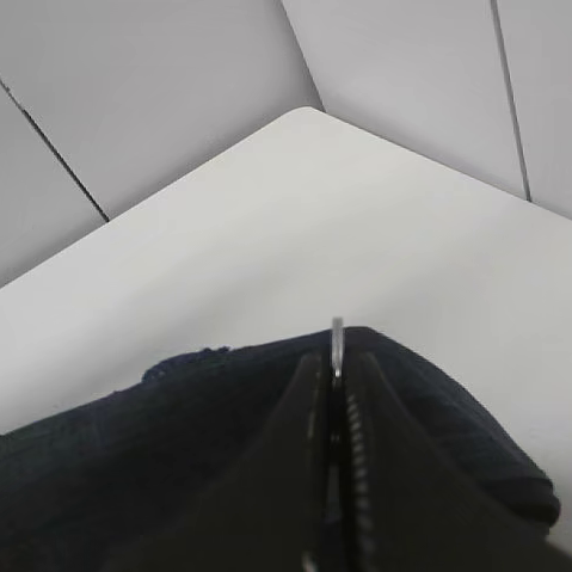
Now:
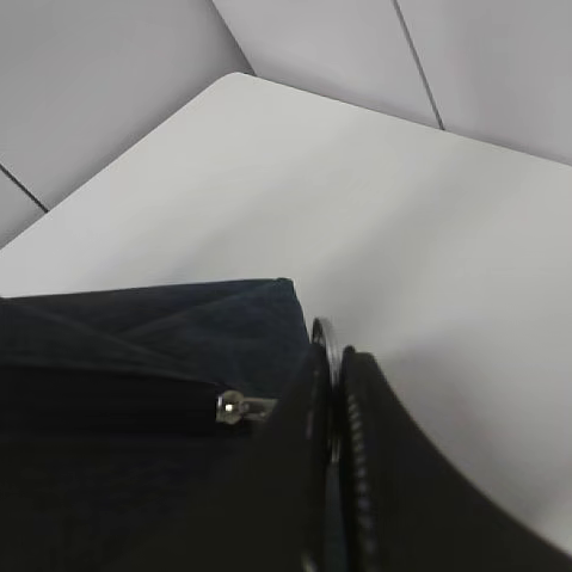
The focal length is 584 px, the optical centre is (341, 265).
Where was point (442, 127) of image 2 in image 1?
[529, 198]
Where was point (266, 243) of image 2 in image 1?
[341, 290]
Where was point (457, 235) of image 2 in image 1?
[548, 315]
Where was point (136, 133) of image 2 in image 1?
[203, 153]
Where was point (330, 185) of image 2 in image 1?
[408, 240]
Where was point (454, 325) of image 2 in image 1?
[546, 412]
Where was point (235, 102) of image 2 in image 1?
[307, 137]
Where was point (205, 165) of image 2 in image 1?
[276, 198]
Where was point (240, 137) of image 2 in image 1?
[312, 175]
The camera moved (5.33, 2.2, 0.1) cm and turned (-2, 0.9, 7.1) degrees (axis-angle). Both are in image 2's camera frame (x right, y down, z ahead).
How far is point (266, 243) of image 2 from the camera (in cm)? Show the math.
Match in image 1: (341, 290)
Lens distortion: small
Without the rotation = (341, 290) rotated by (2, -0.9, -7.1) degrees = (334, 270)
Shift in x = 334 - 266 = 68 px
Pixels from centre = 334 - 341 = -7 px
Depth = (focal length · move right - pixels from centre · move ahead) / shift = (584 · 5.33 - (-7) · 0.1) / 68 = (3112.72 - (-0.7)) / 68 = 3113.42 / 68 = 45.8 cm
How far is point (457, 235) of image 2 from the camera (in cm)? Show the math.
Match in image 1: (548, 315)
Lens distortion: small
Without the rotation = (548, 315) rotated by (2, -0.9, -7.1) degrees = (541, 269)
Shift in x = 541 - 457 = 84 px
Pixels from centre = 541 - 341 = 200 px
Depth = (focal length · move right - pixels from centre · move ahead) / shift = (584 · 5.33 - 200 · 0.1) / 84 = (3112.72 - 20) / 84 = 3092.72 / 84 = 36.8 cm
